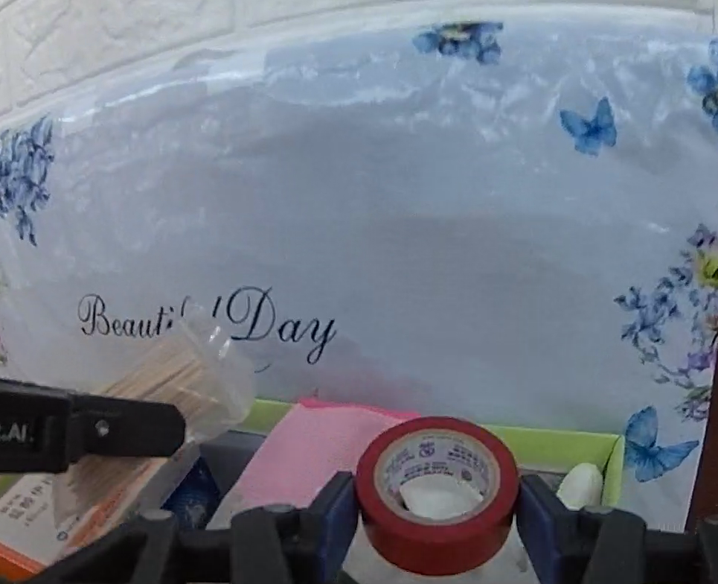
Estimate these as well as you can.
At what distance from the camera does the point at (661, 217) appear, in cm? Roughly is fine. I'd say 17 cm.
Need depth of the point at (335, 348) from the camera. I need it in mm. Depth: 238 mm.
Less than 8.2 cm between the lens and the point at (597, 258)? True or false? False
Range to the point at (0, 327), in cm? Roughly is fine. The point at (0, 327) sits about 35 cm away.
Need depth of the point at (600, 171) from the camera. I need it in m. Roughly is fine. Around 0.17 m.
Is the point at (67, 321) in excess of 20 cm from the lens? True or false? True
